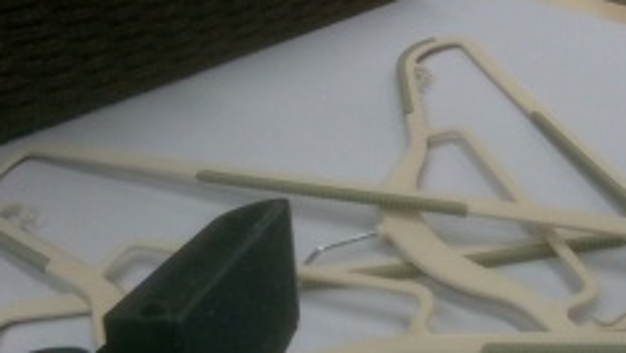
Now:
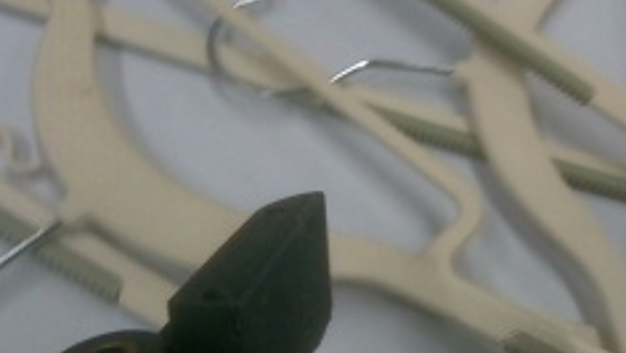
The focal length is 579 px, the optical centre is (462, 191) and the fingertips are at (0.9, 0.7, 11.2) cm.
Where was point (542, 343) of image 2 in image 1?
[503, 343]
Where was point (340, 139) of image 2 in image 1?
[325, 301]
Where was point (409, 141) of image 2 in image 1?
[368, 276]
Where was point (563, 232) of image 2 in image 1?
[486, 288]
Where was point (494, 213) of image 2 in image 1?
[441, 301]
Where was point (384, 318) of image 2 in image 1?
out of view
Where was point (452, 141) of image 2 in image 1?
[395, 272]
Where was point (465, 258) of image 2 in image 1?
[434, 328]
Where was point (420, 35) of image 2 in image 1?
[347, 224]
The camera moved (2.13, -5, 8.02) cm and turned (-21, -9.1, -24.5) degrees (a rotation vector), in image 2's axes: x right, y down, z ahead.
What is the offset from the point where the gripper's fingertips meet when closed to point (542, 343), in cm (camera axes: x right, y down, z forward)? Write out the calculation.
In image 1: (503, 343)
Lens distortion: small
Without the rotation = (503, 343) rotated by (21, 9.1, 24.5) degrees = (571, 157)
Parallax in y = 157 − 343 = -186 px
Pixels from centre = 157 − 191 = -34 px
Depth = (focal length × move down − pixels from centre × move ahead) / parallax = (579 × (-5) − (-34) × 8.02) / (-186) = (-2895 − (-272.68)) / (-186) = -2622.32 / (-186) = 14.1 cm
Right of the camera = (x − centre x) × depth / focal length = (542 − 462) × 14.1 / 579 = 1.9 cm
Down from the camera = (y − centre y) × depth / focal length = (343 − 191) × 14.1 / 579 = 3.7 cm
From the fingertips = (right, down, depth) − fingertips = (1.9, 3.7, 14.1) − (0.9, 0.7, 11.2) = (1.0, 3.0, 2.9) cm
Would closing now pinch that exact spot? no
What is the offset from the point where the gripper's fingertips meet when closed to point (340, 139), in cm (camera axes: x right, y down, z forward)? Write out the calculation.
In image 1: (325, 301)
Lens distortion: small
Without the rotation = (325, 301) rotated by (21, 9.1, 24.5) degrees = (429, 45)
Parallax in y = 45 − 139 = -94 px
Pixels from centre = 45 − 191 = -146 px
Depth = (focal length × move down − pixels from centre × move ahead) / parallax = (579 × (-5) − (-146) × 8.02) / (-94) = (-2895 − (-1170.92)) / (-94) = -1724.08 / (-94) = 18.3 cm
Right of the camera = (x − centre x) × depth / focal length = (340 − 462) × 18.3 / 579 = -3.9 cm
Down from the camera = (y − centre y) × depth / focal length = (139 − 191) × 18.3 / 579 = -1.6 cm
From the fingertips = (right, down, depth) − fingertips = (-3.9, -1.6, 18.3) − (0.9, 0.7, 11.2) = (-4.8, -2.3, 7.1) cm
Would closing now pinch that exact spot? no
